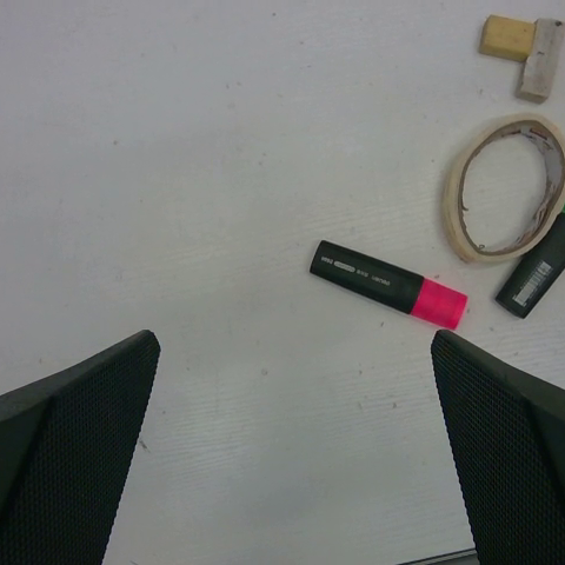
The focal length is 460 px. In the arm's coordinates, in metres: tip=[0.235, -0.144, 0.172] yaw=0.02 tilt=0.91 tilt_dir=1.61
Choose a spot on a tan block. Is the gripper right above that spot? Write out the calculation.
Tan block: pixel (507, 38)
Going straight down, the gripper lands at: (303, 339)
Offset right in the image ≈ 0.138 m
Offset up in the image ≈ 0.204 m
Image right, in the arm's axes = (cos(yaw), sin(yaw)) = (cos(0.02), sin(0.02)) = (1.000, 0.020)
Image up, in the arm's axes = (-sin(yaw), cos(yaw)) = (-0.020, 1.000)
Move = offset right * image right + offset up * image up = 0.138 * (1.000, 0.020) + 0.204 * (-0.020, 1.000) = (0.134, 0.207) m
Goal = tip + move = (0.235, -0.144) + (0.134, 0.207) = (0.369, 0.063) m
Distance to move = sqrt(0.134^2 + 0.207^2) = 0.247 m
Lined up (within 0.02 m)? 0.247 >= 0.02, so no
